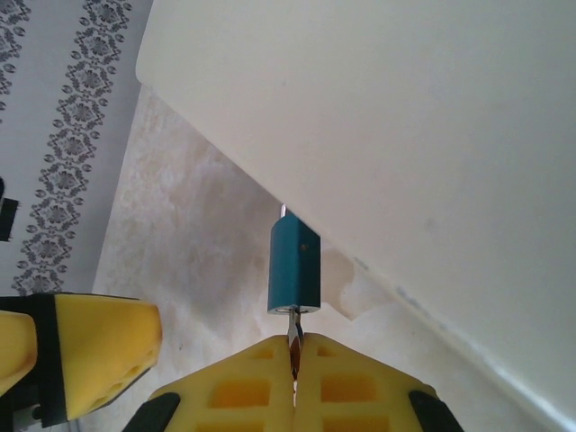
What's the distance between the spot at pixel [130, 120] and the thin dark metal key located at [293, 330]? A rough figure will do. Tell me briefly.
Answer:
Close to 66 cm.
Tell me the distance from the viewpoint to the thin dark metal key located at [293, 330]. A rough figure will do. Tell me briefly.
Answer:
The depth is 9 cm.
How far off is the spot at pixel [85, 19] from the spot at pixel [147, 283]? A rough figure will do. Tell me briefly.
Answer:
Straight line: 51 cm.
